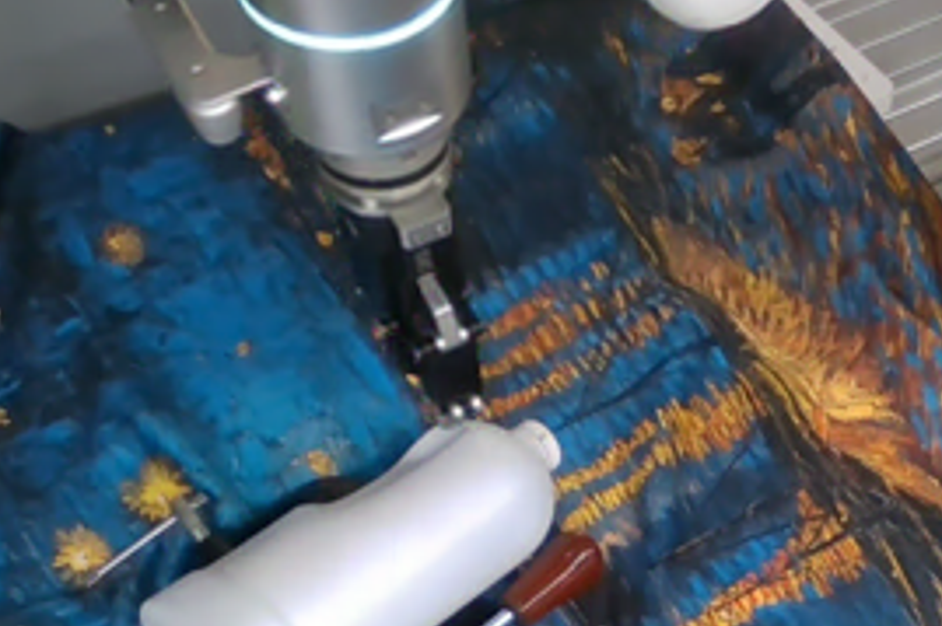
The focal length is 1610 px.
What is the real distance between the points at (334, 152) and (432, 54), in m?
0.07
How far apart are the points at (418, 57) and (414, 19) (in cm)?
2.4
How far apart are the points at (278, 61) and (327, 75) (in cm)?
2.3
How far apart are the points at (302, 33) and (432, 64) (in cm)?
6.2
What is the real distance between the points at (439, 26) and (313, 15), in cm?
6.7
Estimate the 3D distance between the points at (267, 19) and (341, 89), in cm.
4.3
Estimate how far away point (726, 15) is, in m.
0.69
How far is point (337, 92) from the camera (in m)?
0.73
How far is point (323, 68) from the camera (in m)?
0.73
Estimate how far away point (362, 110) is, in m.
0.74
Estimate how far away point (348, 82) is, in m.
0.73
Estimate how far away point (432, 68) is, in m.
0.74
